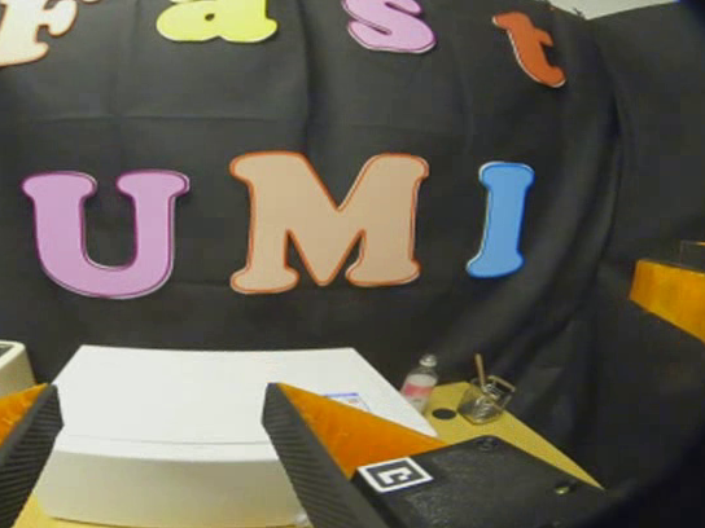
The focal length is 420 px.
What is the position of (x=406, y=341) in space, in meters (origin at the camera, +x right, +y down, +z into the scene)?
(0.099, 0.144, 0.699)

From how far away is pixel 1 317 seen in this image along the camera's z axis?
0.47 m

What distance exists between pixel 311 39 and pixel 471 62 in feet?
1.03

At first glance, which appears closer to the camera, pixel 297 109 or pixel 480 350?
pixel 297 109

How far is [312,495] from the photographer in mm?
96

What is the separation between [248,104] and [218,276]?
290 mm

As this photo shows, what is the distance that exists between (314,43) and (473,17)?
35.3 centimetres

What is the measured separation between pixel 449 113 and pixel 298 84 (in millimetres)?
269

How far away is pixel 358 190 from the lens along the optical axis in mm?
606

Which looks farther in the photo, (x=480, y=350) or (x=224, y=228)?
(x=480, y=350)

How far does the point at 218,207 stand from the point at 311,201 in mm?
134

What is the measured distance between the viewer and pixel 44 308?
0.50 meters

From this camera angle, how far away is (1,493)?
5.9 centimetres

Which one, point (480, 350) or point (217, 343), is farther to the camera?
point (480, 350)

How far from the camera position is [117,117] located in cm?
47.8

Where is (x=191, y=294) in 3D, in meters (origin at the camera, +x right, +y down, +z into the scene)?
(-0.231, 0.052, 0.565)

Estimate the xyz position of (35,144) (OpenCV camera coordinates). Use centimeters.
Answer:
(-44.3, -20.2, 44.3)

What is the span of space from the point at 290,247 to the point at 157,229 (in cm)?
19.6

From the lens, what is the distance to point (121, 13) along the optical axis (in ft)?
1.48

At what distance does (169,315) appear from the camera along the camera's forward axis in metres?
0.56

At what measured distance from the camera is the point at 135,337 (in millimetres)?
547
